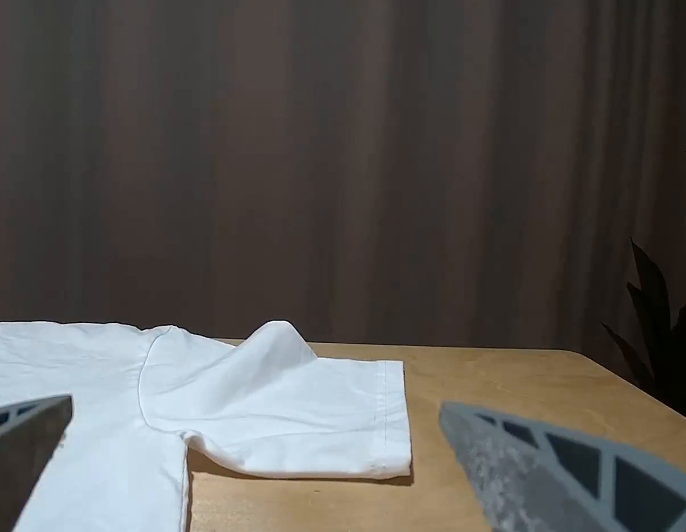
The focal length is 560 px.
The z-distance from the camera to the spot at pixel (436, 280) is 110 cm.
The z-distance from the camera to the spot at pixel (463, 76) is 103 cm.
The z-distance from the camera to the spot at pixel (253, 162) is 101 cm.
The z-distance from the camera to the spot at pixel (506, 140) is 107 cm.
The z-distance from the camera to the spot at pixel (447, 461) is 31 cm.
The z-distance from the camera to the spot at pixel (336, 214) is 105 cm.
